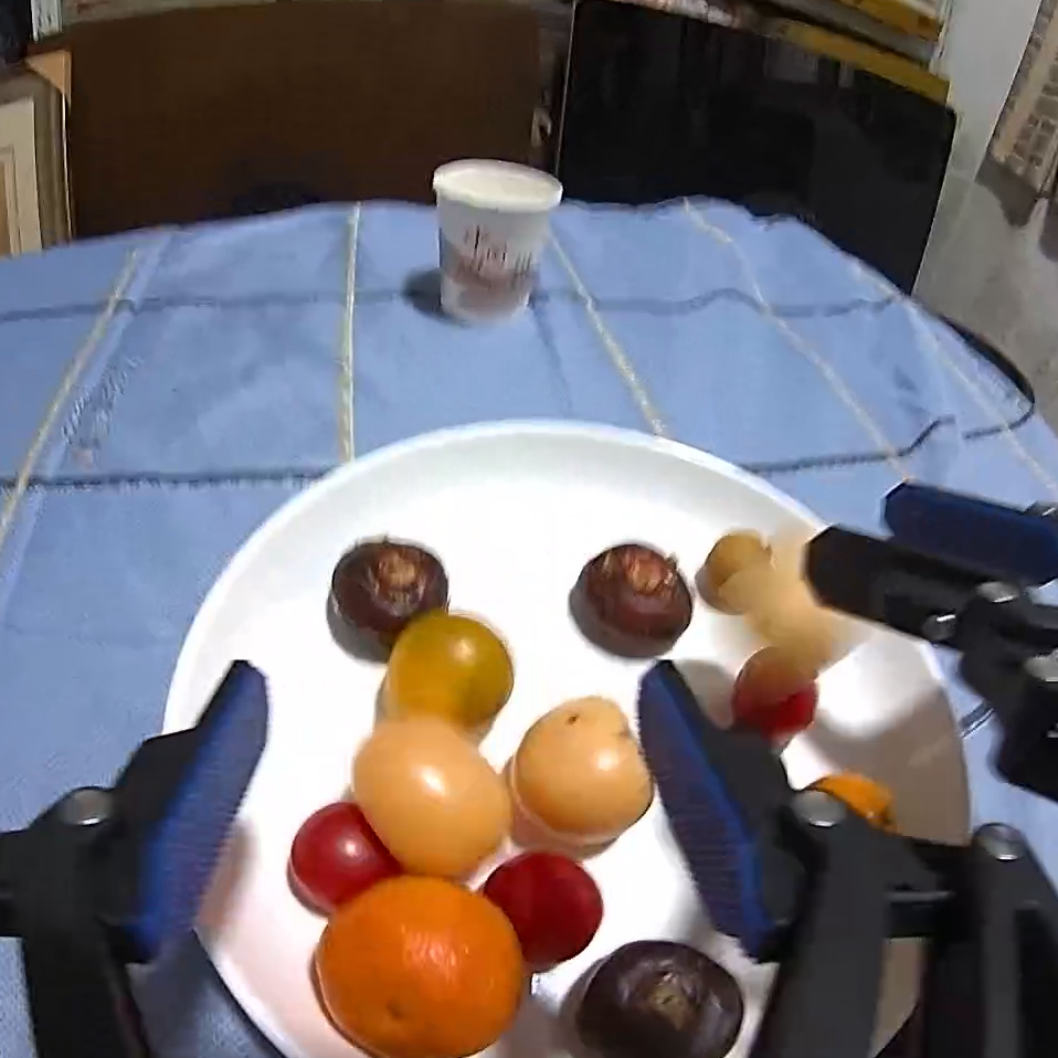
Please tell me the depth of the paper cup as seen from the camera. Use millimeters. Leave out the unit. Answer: 350
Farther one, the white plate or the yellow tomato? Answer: white plate
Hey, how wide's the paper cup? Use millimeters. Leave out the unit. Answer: 61
